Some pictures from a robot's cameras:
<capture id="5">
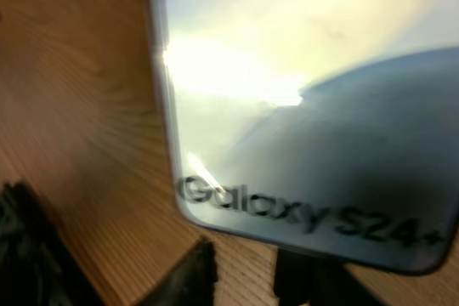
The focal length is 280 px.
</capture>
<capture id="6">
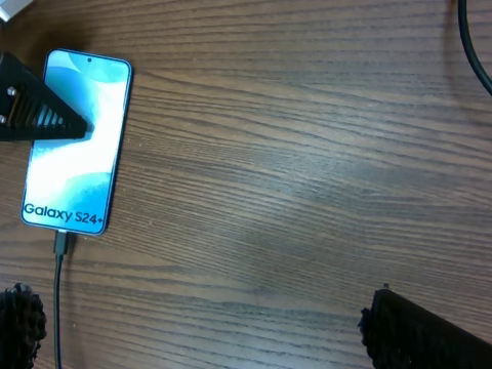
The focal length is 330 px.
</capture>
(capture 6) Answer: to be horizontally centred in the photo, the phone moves right.
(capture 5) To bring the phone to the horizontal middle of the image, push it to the left.
